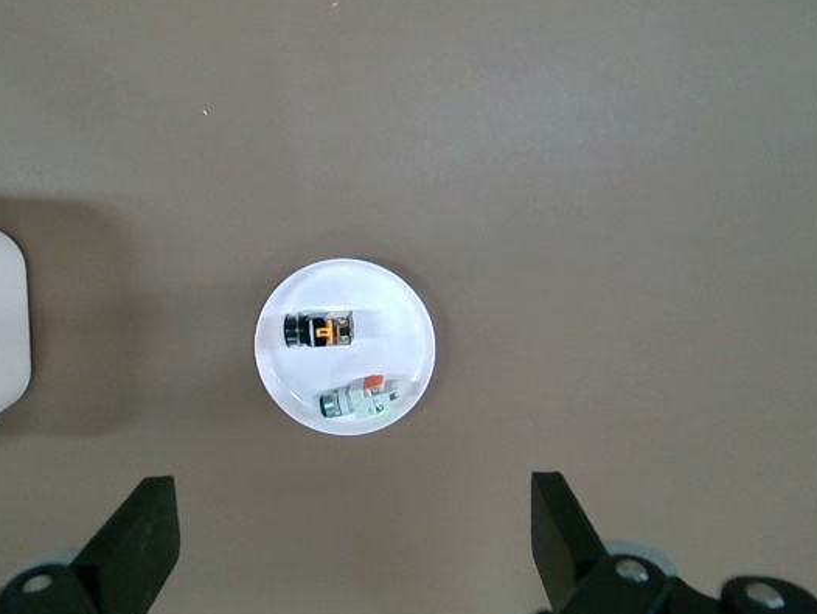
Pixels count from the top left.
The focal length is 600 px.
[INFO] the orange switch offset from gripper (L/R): left 2 in
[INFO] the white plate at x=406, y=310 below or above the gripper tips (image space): above
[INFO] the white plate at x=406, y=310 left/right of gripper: right
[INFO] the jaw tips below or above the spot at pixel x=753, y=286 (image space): below
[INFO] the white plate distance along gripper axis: 18 in
